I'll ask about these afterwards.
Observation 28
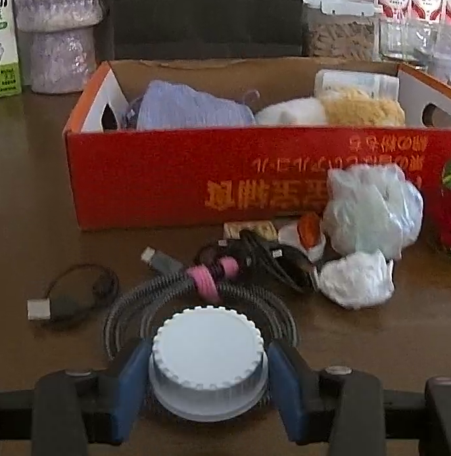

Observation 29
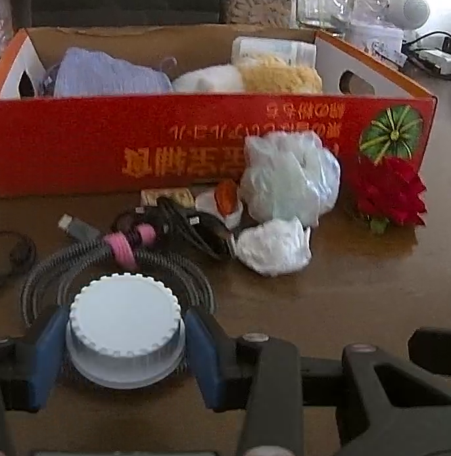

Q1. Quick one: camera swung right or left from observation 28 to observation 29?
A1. right

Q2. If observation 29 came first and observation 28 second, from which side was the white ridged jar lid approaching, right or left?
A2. left

